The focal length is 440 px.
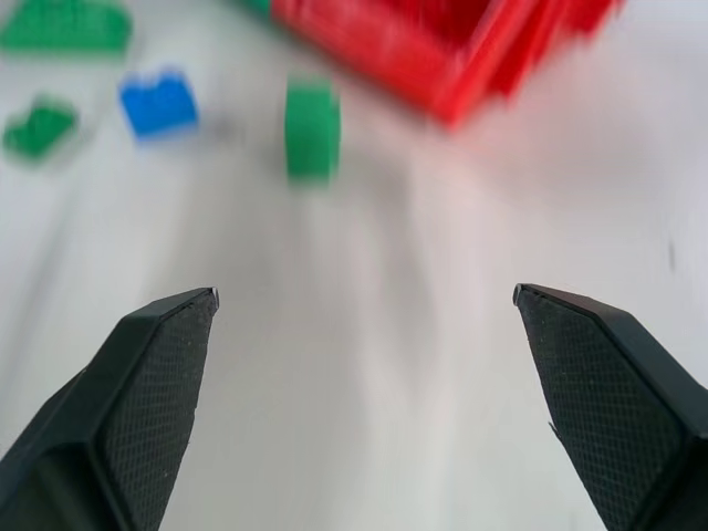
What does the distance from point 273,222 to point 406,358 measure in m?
0.085

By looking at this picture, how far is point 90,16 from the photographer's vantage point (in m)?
0.241

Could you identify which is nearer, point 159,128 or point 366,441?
point 366,441

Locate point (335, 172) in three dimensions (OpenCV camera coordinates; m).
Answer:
(-0.006, -0.046, 0.216)

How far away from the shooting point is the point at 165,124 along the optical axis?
8.56 inches

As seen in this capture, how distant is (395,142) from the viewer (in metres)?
0.228

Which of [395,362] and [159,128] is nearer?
[395,362]

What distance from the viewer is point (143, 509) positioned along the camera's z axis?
65mm

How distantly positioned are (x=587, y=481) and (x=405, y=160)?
0.567 ft

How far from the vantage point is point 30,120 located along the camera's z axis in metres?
0.219

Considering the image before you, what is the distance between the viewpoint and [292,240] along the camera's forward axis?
7.69 inches

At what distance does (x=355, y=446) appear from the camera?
14.8cm

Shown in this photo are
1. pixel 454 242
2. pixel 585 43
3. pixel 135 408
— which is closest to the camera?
pixel 135 408

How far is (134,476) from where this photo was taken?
0.206 feet

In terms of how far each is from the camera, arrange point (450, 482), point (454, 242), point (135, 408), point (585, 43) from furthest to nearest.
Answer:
1. point (585, 43)
2. point (454, 242)
3. point (450, 482)
4. point (135, 408)

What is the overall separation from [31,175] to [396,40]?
19.0 centimetres

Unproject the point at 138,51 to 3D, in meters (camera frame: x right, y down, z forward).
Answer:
(-0.128, -0.130, 0.265)

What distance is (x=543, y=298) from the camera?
0.303 ft

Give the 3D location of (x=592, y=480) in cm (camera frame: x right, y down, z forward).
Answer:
(4.1, 3.6, 7.3)

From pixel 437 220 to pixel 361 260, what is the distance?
4.2 cm

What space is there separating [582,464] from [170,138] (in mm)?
224

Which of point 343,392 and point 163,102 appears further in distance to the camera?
point 163,102
